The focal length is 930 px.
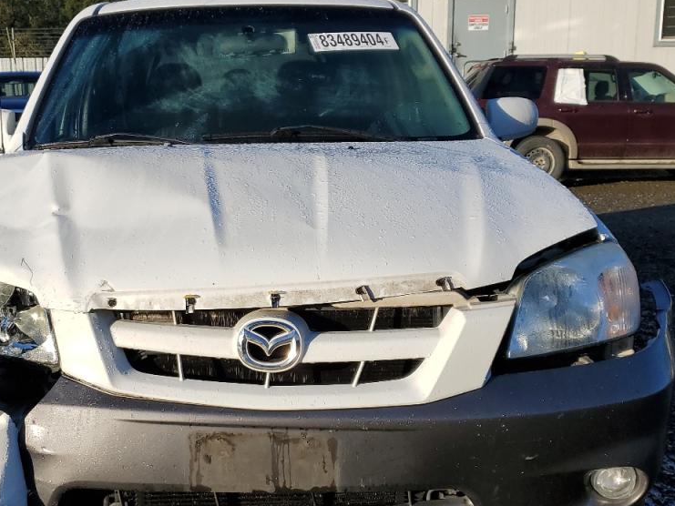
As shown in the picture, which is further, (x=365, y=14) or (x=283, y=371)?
(x=365, y=14)

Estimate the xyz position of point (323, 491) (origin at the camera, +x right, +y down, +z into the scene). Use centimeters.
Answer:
(-3, 54, 208)

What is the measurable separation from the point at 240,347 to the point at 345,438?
310 mm

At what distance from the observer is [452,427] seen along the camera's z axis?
6.84ft

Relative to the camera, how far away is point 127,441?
1998 millimetres

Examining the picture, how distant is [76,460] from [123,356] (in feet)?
0.84

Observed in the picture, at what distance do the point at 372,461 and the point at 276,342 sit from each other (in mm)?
343

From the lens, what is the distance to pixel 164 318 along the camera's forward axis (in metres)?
2.15

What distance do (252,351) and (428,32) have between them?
2.21 m

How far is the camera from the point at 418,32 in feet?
12.7

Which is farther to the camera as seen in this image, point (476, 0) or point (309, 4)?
point (476, 0)

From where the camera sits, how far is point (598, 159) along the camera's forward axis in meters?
13.2

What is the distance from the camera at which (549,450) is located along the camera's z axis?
2.16 metres

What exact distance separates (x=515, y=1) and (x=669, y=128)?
5018 mm

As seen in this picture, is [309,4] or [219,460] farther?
[309,4]

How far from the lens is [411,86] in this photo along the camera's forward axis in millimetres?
3605

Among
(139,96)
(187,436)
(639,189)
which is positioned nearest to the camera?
(187,436)

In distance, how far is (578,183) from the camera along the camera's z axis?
46.4ft

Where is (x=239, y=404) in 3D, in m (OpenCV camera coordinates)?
(-0.22, 0.34, 2.05)

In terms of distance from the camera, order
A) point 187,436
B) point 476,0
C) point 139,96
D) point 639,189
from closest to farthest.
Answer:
1. point 187,436
2. point 139,96
3. point 639,189
4. point 476,0

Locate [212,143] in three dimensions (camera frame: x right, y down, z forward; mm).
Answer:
(-417, -364, 3103)

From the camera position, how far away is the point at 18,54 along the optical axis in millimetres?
21510

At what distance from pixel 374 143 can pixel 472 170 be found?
1.53 ft
